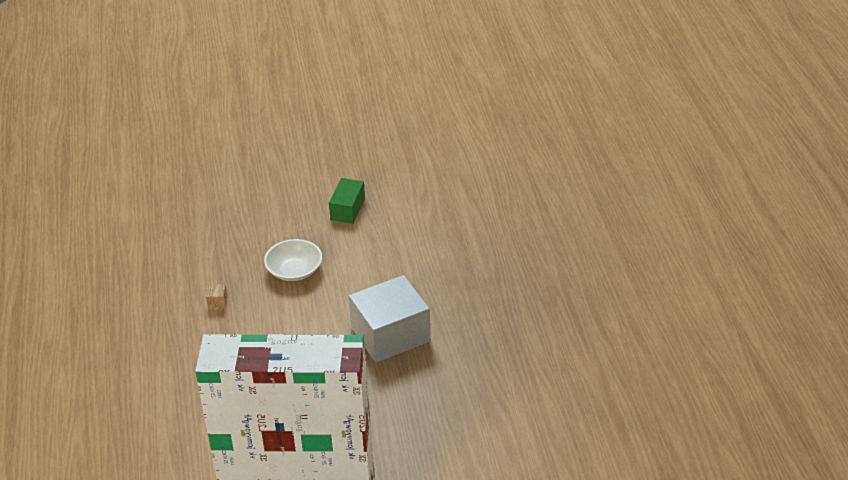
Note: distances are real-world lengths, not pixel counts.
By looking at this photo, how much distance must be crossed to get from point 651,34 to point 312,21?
24.86 inches

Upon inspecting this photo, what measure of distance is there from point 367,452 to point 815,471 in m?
0.591

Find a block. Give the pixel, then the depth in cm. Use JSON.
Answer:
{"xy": [347, 200], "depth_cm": 208.9}

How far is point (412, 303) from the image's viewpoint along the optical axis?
1.871 m

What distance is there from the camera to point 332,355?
146.0 centimetres

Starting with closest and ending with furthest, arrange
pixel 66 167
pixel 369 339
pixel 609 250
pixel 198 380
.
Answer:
1. pixel 198 380
2. pixel 369 339
3. pixel 609 250
4. pixel 66 167

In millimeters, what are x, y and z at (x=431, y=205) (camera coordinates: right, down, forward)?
(12, -54, 2130)

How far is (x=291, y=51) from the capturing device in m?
2.470

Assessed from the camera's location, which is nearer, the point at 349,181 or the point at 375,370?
the point at 375,370

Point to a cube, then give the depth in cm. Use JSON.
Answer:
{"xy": [216, 296], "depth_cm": 194.9}

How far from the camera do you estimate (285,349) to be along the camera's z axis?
4.817 ft

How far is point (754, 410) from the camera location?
5.886ft

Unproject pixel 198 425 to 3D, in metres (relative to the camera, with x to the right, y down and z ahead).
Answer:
(-0.300, 0.247, 1.800)

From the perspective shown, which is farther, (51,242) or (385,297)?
(51,242)

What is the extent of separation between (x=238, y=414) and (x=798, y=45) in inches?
55.33

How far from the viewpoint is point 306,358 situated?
4.781 ft

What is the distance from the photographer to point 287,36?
8.230 feet

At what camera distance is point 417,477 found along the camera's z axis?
1.725 m

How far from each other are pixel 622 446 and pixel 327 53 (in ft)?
3.376
